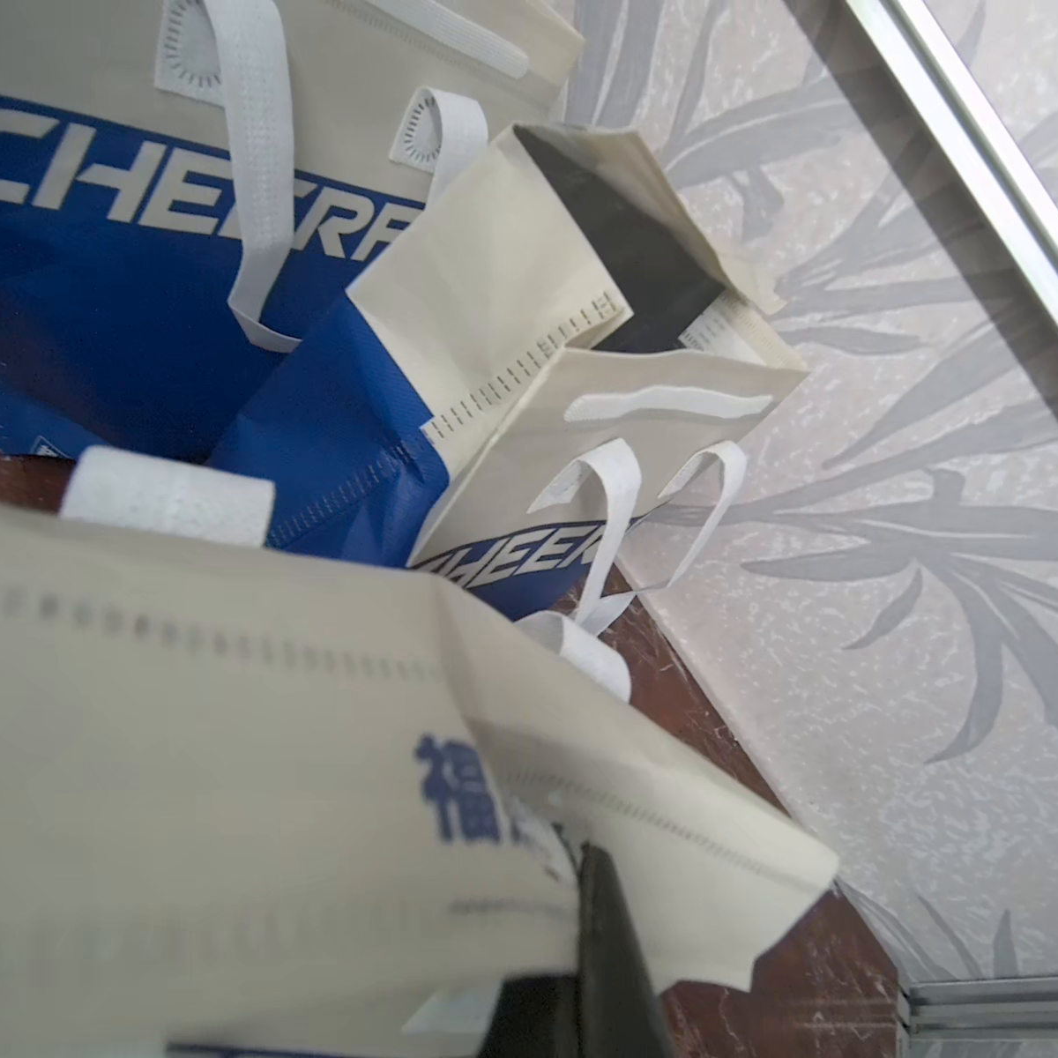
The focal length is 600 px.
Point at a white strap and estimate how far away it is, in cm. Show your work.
Location: (441, 134)
Opposite edges: (406, 164), (472, 98)
Apparent size = √((472 - 406)² + (164 - 98)²) = 93 px
Physical size ≈ 3.7 cm
Depth = focal length × physical size / apparent size = 600 × 3.7 / 93 = 23.9 cm
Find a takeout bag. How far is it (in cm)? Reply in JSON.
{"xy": [88, 211], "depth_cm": 20.1}
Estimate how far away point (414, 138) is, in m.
0.25
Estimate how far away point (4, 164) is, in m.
0.18
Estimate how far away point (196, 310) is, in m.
0.24
